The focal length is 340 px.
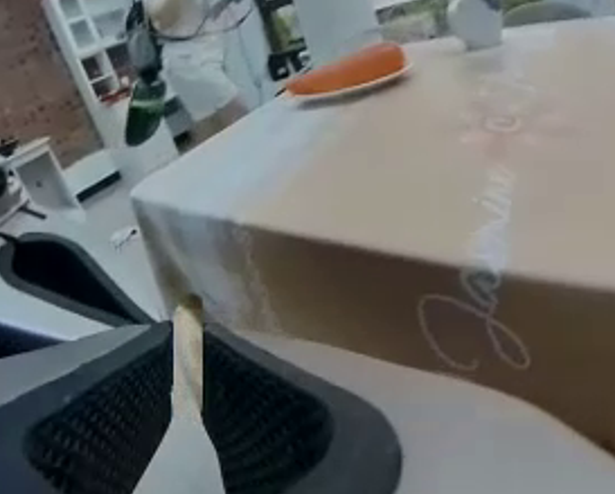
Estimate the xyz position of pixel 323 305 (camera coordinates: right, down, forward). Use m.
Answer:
(0.012, 0.041, 0.252)

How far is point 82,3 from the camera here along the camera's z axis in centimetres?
199.3

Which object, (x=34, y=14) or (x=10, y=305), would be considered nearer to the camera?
(x=10, y=305)

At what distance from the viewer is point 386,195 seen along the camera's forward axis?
237mm

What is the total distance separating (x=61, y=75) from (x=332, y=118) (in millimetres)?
3148

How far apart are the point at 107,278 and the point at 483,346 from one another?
0.202 meters

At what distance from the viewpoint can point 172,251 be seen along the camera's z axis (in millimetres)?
342

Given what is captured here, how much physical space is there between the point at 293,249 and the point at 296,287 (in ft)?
0.116

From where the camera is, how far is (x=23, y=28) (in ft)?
5.918

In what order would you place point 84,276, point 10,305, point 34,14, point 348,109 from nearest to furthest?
1. point 10,305
2. point 84,276
3. point 348,109
4. point 34,14

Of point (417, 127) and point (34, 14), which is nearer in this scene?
point (417, 127)

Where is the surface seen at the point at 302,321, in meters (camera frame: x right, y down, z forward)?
(-0.002, 0.058, 0.276)

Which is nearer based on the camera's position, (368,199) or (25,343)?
(25,343)

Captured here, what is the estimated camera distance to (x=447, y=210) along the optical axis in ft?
0.681

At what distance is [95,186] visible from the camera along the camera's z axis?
2.753m

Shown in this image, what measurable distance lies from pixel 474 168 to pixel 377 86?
256 millimetres

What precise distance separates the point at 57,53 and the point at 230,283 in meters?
3.266

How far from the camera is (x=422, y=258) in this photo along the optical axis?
0.186 metres

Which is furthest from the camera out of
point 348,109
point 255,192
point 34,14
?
point 34,14

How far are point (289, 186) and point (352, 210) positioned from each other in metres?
0.070

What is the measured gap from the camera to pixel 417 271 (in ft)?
0.626

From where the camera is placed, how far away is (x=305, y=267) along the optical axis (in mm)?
239

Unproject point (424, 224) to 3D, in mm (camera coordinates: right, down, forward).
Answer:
(67, -11, 204)
